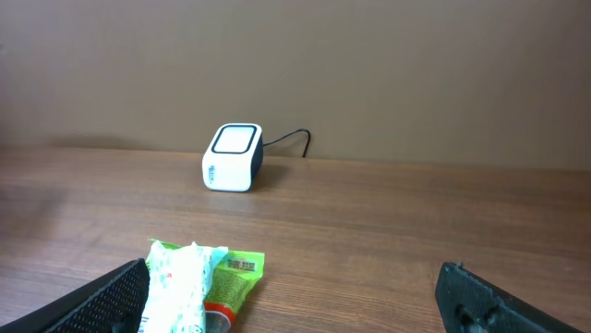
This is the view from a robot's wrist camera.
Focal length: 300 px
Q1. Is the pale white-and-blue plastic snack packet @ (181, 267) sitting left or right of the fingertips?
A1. Looks like left.

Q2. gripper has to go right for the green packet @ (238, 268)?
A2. Nope

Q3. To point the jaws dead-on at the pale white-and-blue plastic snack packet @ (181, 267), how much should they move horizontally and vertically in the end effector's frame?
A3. It's 108 millimetres left and 138 millimetres down in the gripper's frame.

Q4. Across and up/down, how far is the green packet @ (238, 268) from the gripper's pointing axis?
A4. In the gripper frame, pointing the fingers straight at the green packet @ (238, 268) calls for a shift of 60 millimetres left and 166 millimetres down.

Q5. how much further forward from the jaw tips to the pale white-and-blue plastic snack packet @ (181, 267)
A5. Around 148 millimetres to go.

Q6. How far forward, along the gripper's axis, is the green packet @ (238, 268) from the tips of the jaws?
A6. I'd say 177 millimetres.

